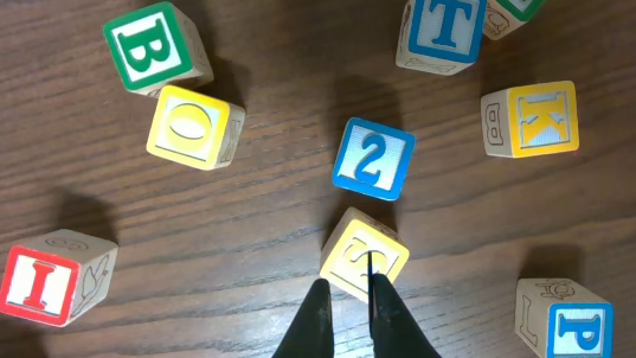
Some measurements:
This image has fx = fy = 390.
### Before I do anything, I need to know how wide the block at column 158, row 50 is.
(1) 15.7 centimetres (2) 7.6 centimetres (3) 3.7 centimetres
(3)

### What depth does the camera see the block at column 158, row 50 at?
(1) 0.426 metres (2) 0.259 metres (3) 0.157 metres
(3)

